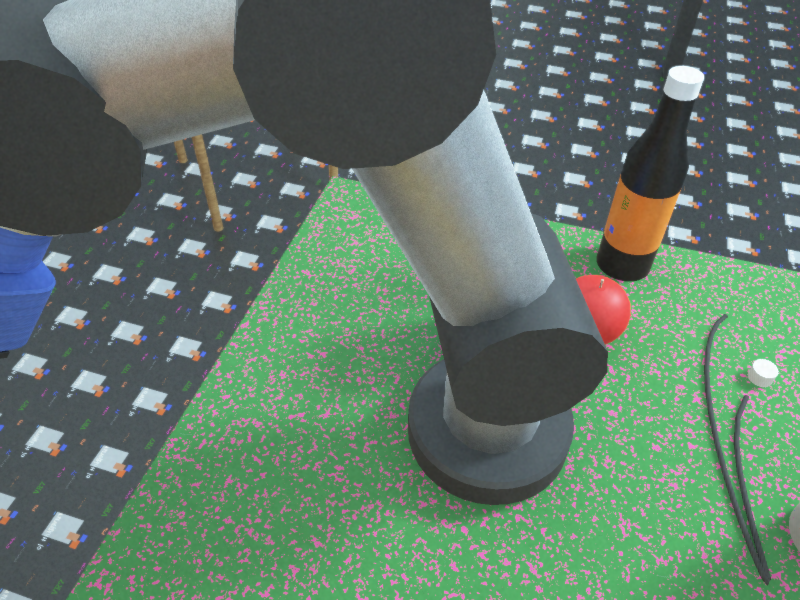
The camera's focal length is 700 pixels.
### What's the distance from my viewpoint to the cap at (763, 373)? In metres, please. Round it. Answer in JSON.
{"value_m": 0.7}

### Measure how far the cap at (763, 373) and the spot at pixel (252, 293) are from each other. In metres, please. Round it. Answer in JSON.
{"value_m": 1.5}

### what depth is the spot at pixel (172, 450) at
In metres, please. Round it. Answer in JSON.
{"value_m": 0.6}

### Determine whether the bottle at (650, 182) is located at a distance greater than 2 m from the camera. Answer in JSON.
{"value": false}

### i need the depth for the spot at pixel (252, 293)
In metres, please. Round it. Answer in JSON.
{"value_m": 1.9}

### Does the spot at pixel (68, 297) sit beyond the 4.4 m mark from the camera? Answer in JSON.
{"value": false}

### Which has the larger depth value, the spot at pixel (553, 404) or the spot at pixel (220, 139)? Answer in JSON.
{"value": "spot at pixel (220, 139)"}

